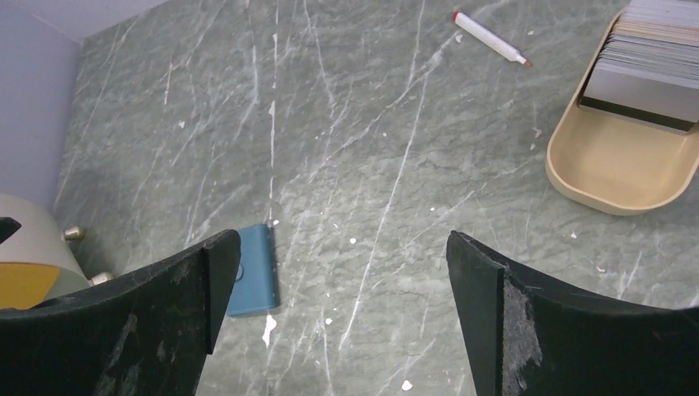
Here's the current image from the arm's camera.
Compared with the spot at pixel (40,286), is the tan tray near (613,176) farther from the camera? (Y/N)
N

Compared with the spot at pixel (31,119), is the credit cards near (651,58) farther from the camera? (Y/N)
N

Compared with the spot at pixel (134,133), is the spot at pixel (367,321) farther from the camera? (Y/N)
N

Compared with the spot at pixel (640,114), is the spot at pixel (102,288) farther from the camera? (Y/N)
N

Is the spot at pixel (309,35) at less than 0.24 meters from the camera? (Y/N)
N

